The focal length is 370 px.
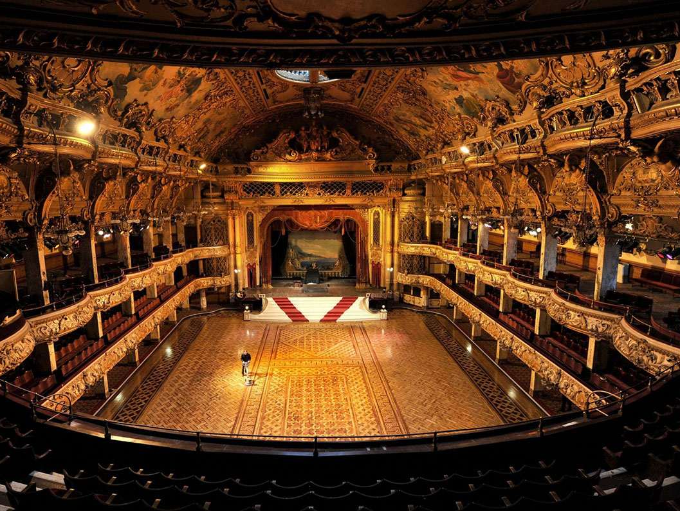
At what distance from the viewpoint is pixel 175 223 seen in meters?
20.1

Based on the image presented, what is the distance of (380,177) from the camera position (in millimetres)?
20483

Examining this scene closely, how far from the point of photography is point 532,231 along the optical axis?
1258 cm

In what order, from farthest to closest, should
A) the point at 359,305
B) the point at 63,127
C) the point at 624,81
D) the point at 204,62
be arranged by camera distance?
the point at 359,305 > the point at 63,127 > the point at 624,81 > the point at 204,62

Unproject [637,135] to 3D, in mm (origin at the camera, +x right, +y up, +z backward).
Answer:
(5238, 2105, -6624)

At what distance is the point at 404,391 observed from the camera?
11862 millimetres

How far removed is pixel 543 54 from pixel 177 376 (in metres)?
13.6

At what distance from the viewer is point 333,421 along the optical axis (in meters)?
10.2

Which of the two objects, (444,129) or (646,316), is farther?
(444,129)

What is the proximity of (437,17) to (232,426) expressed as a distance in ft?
34.1

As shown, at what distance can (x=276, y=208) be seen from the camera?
21.5 m

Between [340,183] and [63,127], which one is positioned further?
[340,183]

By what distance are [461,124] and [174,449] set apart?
1359 centimetres

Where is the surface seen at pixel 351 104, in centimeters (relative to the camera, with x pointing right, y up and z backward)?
(56, 752, -1829)

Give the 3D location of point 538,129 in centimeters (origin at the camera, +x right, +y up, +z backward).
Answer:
(522, 330, -982)

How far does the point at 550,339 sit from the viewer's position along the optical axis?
11.6m

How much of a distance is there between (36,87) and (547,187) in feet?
42.5

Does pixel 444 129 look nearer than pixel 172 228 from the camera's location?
Yes

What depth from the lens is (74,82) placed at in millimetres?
7856

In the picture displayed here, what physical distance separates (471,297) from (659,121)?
36.5 ft

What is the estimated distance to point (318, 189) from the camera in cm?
2054

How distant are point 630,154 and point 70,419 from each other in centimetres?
1121

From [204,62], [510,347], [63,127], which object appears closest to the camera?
[204,62]
